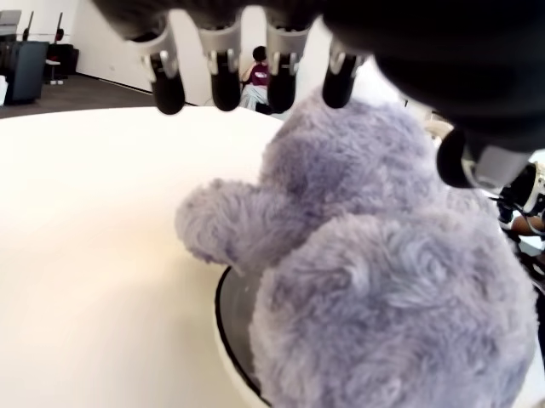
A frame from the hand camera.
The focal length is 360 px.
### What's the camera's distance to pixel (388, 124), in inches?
5.6 in

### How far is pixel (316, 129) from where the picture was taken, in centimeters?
14.8 cm

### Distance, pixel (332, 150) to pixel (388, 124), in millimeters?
28 mm

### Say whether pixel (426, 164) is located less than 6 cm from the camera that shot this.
no

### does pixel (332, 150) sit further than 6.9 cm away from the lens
yes

